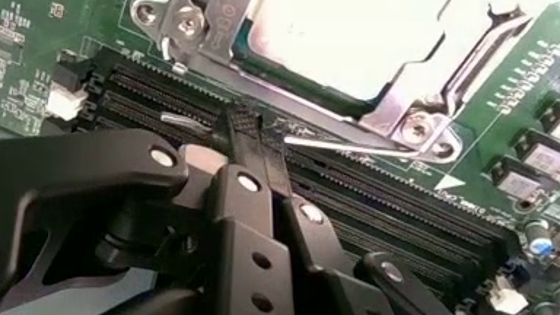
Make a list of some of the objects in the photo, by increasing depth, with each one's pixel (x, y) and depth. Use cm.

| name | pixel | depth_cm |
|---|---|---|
| silver capacitor | [538, 235] | 17.2 |
| black memory slot | [452, 250] | 18.7 |

